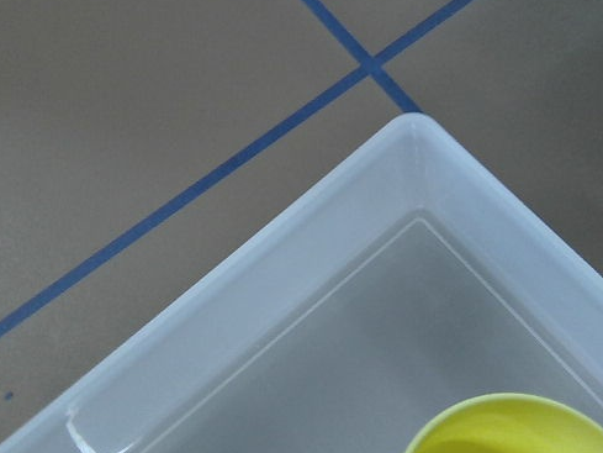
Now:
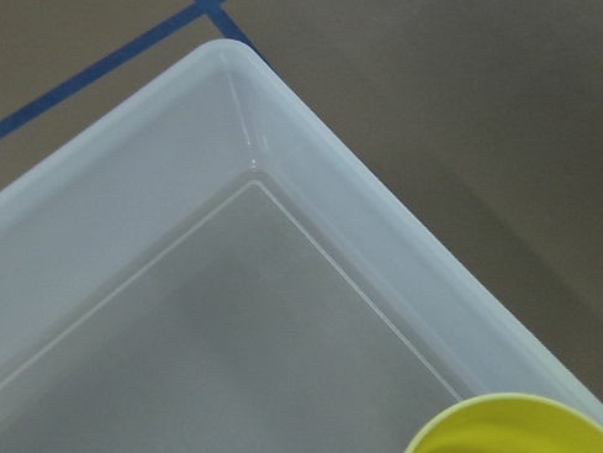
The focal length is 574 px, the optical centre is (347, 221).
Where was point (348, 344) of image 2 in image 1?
[506, 361]
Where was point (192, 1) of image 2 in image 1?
[358, 65]
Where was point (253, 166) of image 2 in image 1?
[419, 206]
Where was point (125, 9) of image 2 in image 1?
[304, 75]
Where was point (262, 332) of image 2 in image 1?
[430, 348]
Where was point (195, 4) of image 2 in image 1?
[360, 67]
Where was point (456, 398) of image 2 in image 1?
out of view
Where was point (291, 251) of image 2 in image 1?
[453, 278]
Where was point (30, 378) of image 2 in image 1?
[245, 380]
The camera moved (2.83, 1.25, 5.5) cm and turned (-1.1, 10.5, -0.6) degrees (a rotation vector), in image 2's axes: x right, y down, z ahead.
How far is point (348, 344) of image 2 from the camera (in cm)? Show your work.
Same point in image 1: (506, 361)
Lens distortion: small
Without the rotation = (506, 361) rotated by (1.1, -10.5, 0.6) degrees = (395, 346)
Disparity in x = 395 - 348 = 47 px
Pixels from centre = 395 - 347 = 48 px
Depth = (focal length · move right - pixels from centre · move ahead) / disparity = (574 · 2.83 - 48 · 5.5) / 47 = (1624.42 - 264) / 47 = 1360.42 / 47 = 28.9 cm
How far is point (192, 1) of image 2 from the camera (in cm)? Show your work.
Same point in image 1: (358, 65)
Lens distortion: small
Without the rotation = (358, 65) rotated by (1.1, -10.5, 0.6) degrees = (253, 50)
Disparity in x = 253 - 192 = 61 px
Pixels from centre = 253 - 347 = -94 px
Depth = (focal length · move right - pixels from centre · move ahead) / disparity = (574 · 2.83 - (-94) · 5.5) / 61 = (1624.42 - (-517)) / 61 = 2141.42 / 61 = 35.1 cm
